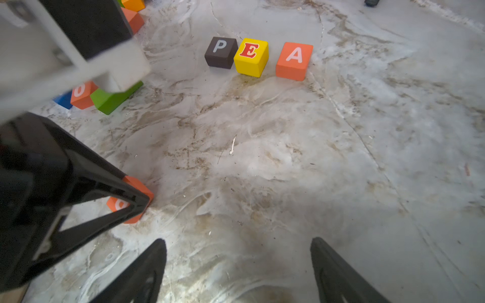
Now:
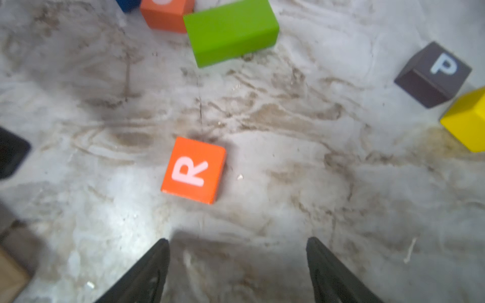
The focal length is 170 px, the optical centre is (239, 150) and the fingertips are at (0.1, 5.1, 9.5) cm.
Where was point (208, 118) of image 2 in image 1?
[115, 136]
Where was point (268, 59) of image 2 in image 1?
[141, 91]
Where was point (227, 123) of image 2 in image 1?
[125, 133]
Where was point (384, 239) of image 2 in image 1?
[216, 147]
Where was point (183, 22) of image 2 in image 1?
[90, 98]
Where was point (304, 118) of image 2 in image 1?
[164, 109]
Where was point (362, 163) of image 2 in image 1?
[198, 115]
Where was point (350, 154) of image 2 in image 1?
[191, 114]
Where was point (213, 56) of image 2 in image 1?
[111, 105]
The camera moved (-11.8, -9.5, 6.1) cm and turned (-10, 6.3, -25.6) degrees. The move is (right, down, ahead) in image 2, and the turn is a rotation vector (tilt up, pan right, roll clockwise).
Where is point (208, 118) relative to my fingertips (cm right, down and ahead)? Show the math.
Same point in image 1: (115, 136)
Lens distortion: small
Without the rotation = (115, 136) rotated by (10, -6.3, 25.6) degrees = (104, 37)
Shift in x = 104 - 208 = -104 px
Pixels from centre = 104 - 239 = -135 px
Depth = (focal length * move right - pixels from centre * move ahead) / shift = (170 * (-11.8) - (-135) * 6.1) / (-104) = (-2006 - (-823.5)) / (-104) = -1182.5 / (-104) = 11.4 cm
Right of the camera = (x - centre x) * depth / focal length = (208 - 239) * 11.4 / 170 = -2.1 cm
Down from the camera = (y - centre y) * depth / focal length = (118 - 150) * 11.4 / 170 = -2.1 cm
From the fingertips = (right, down, depth) - fingertips = (-2.1, -2.1, 11.4) - (0.1, 5.1, 9.5) = (-2.2, -7.2, 1.9) cm
Would the fingertips close on that exact spot? no
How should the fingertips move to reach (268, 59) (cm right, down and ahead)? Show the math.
Same point in image 1: (141, 91)
Lens distortion: small
Without the rotation = (141, 91) rotated by (10, -6.3, 25.6) degrees = (152, 1)
Shift in x = 152 - 268 = -116 px
Pixels from centre = 152 - 239 = -87 px
Depth = (focal length * move right - pixels from centre * move ahead) / shift = (170 * (-11.8) - (-87) * 6.1) / (-116) = (-2006 - (-530.7)) / (-116) = -1475.3 / (-116) = 12.7 cm
Right of the camera: about 2.2 cm
Down from the camera: about -6.3 cm
From the fingertips = (right, down, depth) - fingertips = (2.2, -6.3, 12.7) - (0.1, 5.1, 9.5) = (2.1, -11.4, 3.2) cm
Would the fingertips close on that exact spot? no
